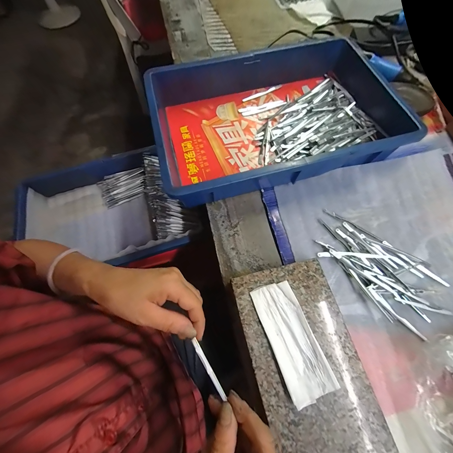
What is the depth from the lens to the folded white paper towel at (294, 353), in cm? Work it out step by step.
Edges: (258, 287), (315, 402)
True size across the line of sight ≈ 16.4 cm
Size in pixels = √((315 - 258)² + (402 - 287)²) = 128 px
Focal length ≈ 200 px
Distance = focal length · true size / size in pixels = 200 · 16.4 / 128 = 25.6 cm
